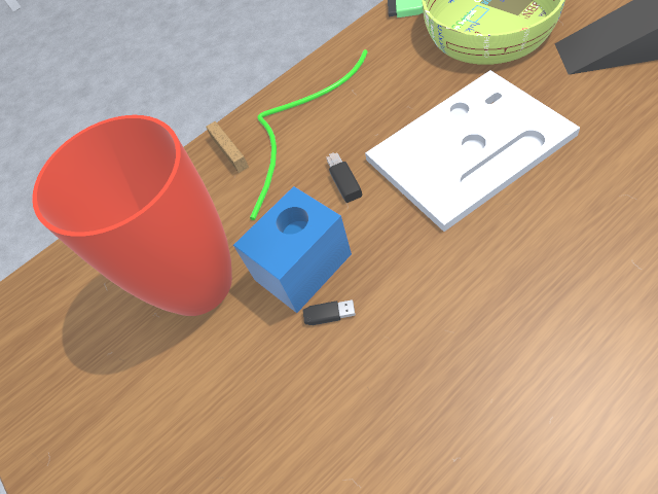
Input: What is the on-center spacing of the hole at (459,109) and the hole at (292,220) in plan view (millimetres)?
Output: ~205 millimetres.
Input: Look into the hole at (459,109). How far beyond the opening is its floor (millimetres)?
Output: ~7 millimetres.
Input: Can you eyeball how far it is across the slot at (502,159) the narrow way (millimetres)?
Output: ~22 millimetres.
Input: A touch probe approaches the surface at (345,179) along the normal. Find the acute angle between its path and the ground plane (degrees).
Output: ~90°.
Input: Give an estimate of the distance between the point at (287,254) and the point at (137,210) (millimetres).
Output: ~132 millimetres.
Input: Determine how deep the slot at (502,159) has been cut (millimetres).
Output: ~7 millimetres.
